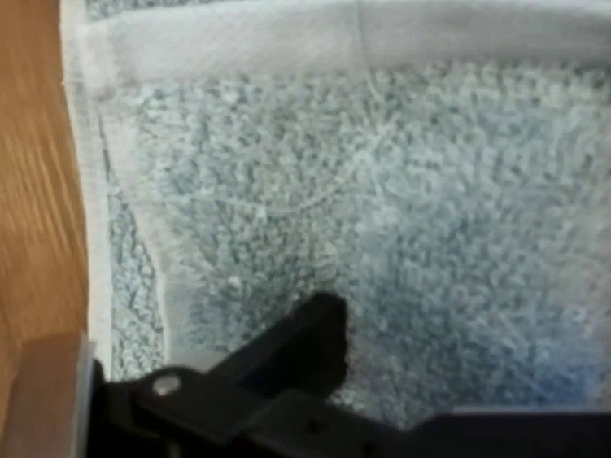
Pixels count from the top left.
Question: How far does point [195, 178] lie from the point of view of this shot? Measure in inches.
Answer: From the viewpoint of this photo, point [195, 178] is 5.4 inches away.

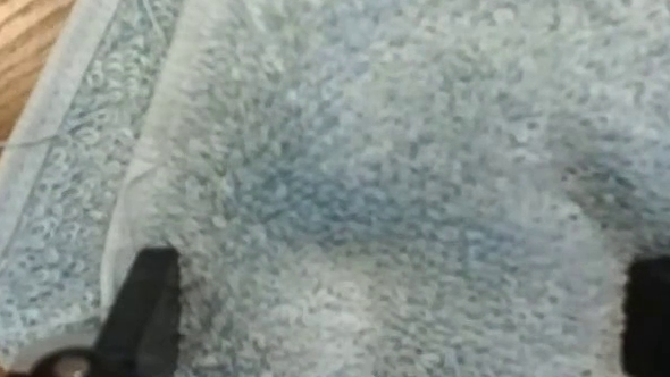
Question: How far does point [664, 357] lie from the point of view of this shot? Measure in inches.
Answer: From the viewpoint of this photo, point [664, 357] is 5.6 inches away.

